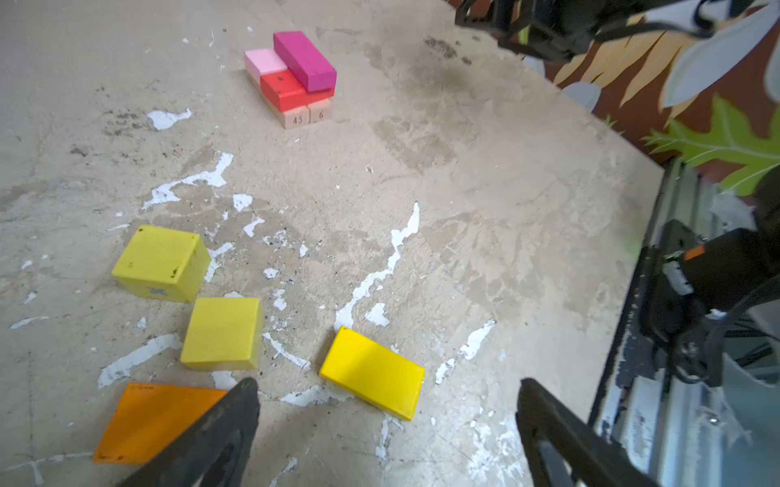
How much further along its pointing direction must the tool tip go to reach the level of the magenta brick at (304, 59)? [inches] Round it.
About 9 in along the axis.
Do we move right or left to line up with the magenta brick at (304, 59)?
Left, no doubt.
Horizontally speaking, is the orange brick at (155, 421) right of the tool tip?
no
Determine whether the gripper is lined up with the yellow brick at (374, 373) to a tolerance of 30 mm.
no
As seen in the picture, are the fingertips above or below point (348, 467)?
The fingertips appear above point (348, 467) in the picture.
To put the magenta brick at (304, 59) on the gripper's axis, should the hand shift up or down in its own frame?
Move up.
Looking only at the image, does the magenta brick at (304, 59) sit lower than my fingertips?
No.
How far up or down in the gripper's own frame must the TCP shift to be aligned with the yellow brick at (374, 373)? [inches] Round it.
It's 2 in down.
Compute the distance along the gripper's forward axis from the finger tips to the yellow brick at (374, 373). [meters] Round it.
That'd be 0.05 m.
